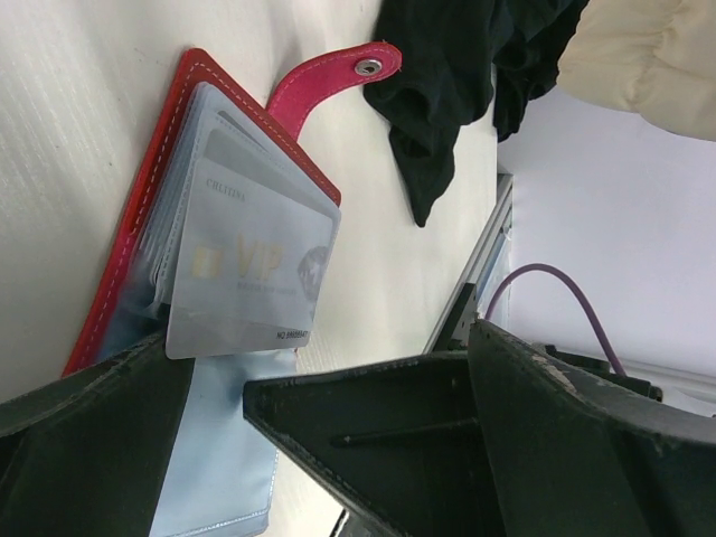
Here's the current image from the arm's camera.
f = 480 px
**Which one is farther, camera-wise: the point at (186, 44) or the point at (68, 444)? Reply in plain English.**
I think the point at (186, 44).

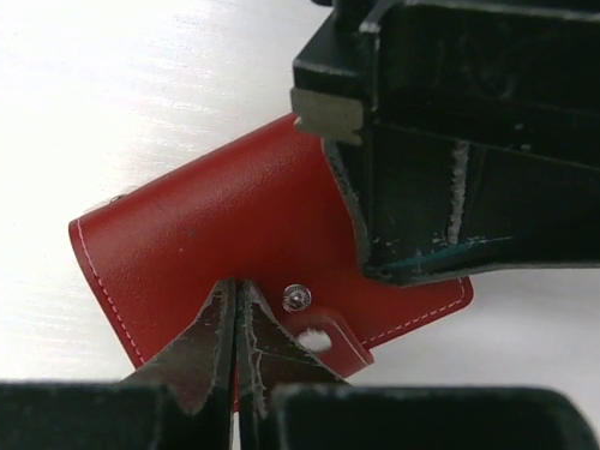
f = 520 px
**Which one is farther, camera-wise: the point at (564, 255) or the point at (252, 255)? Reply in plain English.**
I think the point at (252, 255).

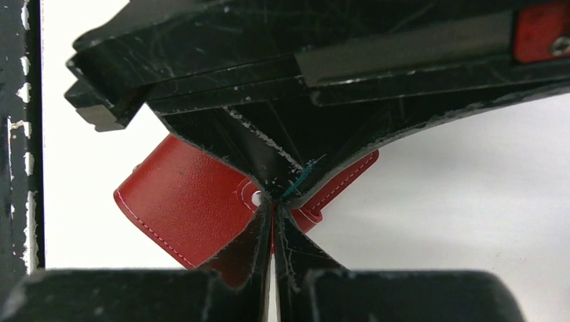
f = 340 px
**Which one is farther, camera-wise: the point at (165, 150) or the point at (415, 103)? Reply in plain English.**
I think the point at (165, 150).

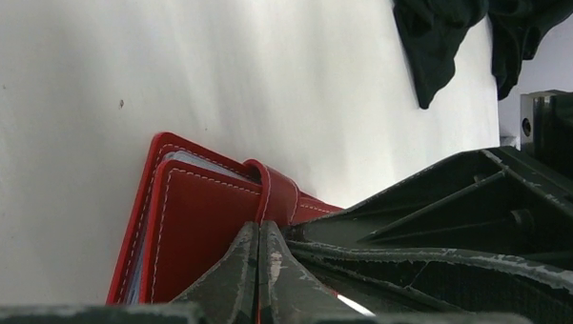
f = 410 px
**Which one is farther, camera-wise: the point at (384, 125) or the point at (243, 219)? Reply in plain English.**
I think the point at (384, 125).

